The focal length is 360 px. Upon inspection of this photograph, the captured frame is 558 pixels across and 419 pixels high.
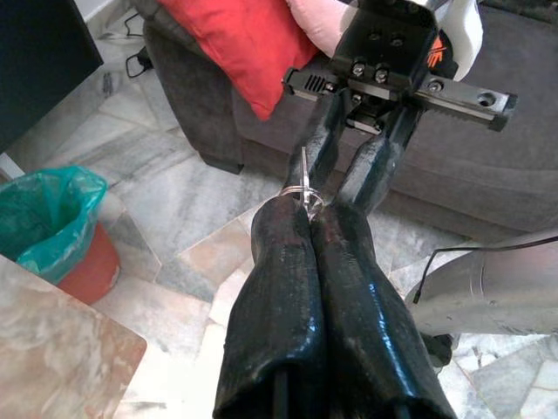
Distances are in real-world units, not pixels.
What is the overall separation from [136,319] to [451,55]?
3.036 feet

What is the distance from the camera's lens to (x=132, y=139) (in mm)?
1185

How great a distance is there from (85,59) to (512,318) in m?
1.161

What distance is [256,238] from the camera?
8.0 centimetres

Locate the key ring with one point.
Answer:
(305, 186)

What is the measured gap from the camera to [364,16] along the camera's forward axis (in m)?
0.150

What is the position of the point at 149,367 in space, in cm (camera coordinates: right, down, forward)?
(-31.8, 37.2, 82.9)

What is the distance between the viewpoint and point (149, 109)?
49.64 inches

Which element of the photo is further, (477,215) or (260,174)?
(260,174)

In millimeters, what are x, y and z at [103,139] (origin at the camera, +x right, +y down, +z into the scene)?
(-610, -246, 1179)

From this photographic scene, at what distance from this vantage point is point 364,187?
5.56 inches

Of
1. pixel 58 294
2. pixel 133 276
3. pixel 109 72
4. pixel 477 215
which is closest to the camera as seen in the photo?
pixel 58 294

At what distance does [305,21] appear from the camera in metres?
0.625

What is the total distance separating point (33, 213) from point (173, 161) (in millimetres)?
434

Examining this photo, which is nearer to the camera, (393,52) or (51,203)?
(393,52)

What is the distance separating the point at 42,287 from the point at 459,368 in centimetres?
88.7

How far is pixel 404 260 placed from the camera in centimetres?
97.7

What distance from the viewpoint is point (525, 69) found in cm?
68.3
